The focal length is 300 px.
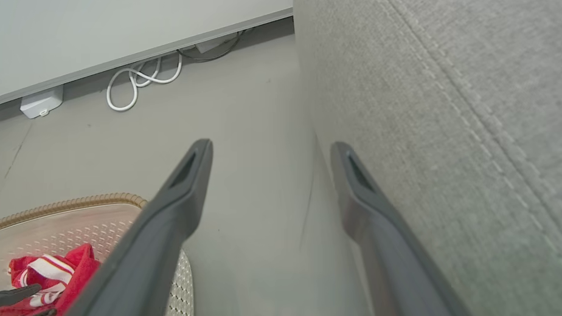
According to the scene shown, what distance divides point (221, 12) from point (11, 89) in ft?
1.736

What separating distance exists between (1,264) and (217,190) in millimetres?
302

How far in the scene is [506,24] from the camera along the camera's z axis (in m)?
0.113

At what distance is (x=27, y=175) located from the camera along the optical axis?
60.5 cm

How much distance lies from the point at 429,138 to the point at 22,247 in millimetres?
491

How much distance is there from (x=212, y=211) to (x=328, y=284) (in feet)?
0.682

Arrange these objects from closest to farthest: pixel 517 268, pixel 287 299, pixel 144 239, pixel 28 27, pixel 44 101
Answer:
pixel 144 239, pixel 517 268, pixel 287 299, pixel 28 27, pixel 44 101

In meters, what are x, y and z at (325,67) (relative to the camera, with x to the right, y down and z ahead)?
(0.034, -0.071, 0.229)

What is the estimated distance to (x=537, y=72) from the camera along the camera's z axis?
10.1 cm

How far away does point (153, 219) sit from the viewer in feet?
0.243

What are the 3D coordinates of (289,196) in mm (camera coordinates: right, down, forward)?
(12, 61, 475)

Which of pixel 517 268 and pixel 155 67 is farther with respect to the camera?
pixel 155 67

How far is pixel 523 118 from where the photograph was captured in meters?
0.098

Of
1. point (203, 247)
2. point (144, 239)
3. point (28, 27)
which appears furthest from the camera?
point (28, 27)

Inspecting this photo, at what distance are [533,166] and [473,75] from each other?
1.62 inches

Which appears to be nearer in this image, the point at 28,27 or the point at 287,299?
the point at 287,299

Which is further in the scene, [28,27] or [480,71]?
[28,27]

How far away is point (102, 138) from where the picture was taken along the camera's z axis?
24.65 inches

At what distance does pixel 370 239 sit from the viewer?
0.241ft

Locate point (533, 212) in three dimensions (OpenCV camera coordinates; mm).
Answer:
(76, 17, 91)

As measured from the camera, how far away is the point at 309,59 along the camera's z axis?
0.905ft

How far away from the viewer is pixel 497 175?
0.100 m

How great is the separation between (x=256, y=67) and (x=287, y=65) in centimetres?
7.4
